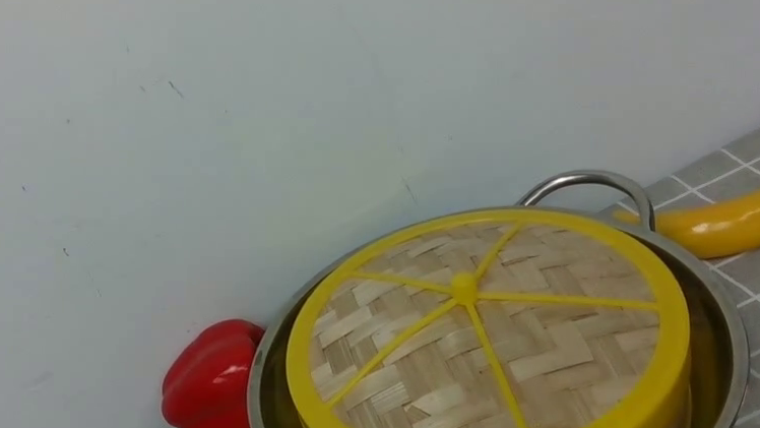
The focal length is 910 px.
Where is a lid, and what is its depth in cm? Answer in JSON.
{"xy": [489, 344], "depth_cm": 47.1}
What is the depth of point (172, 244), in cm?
57.9
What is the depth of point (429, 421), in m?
0.461
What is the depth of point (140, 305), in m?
0.593
